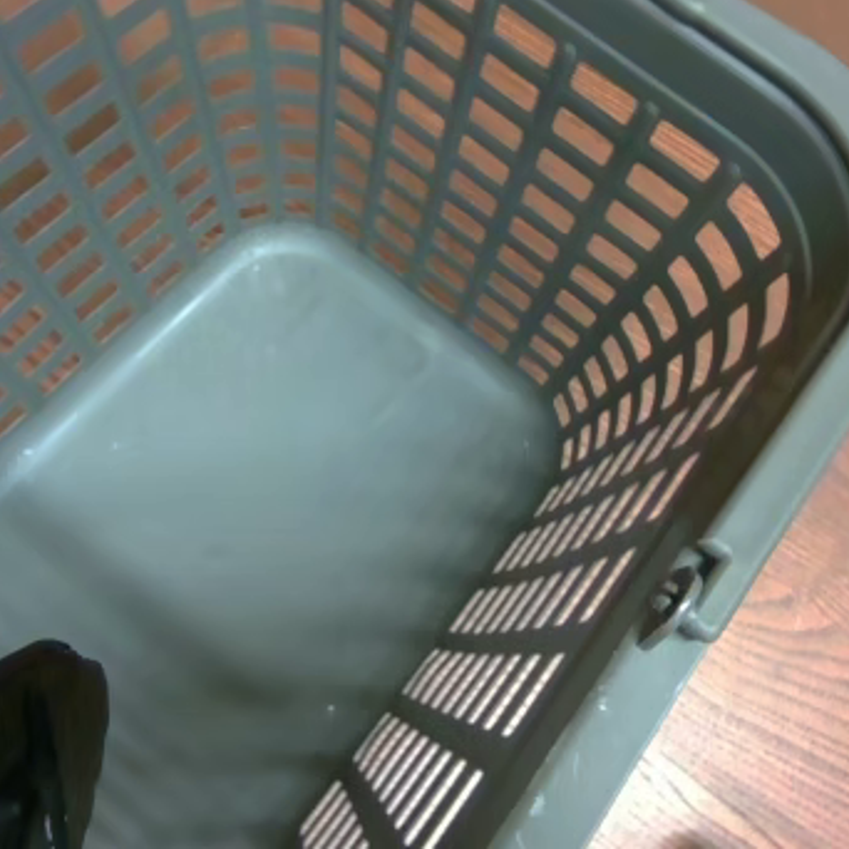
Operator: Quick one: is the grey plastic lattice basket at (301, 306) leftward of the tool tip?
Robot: yes
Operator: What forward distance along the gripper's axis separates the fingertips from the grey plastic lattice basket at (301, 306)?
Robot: 37.1cm
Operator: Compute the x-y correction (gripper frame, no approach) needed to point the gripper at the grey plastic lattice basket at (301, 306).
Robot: left 10.1cm, then down 8.2cm
